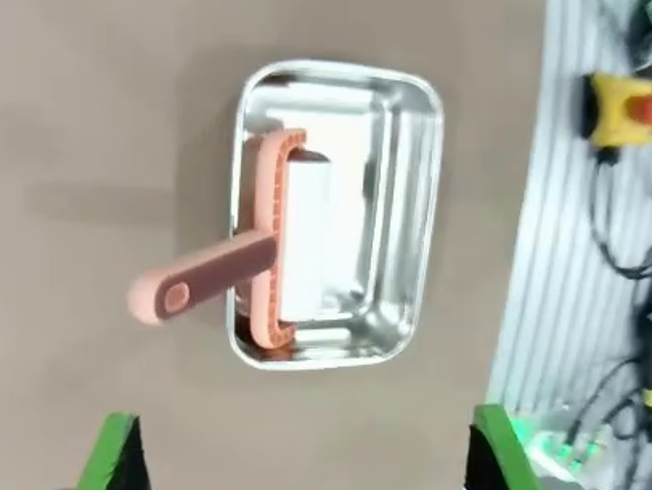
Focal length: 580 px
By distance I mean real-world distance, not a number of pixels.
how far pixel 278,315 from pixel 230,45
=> about 0.172 m
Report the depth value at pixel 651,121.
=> about 0.548 m
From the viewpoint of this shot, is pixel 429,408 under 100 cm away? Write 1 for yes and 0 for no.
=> 1
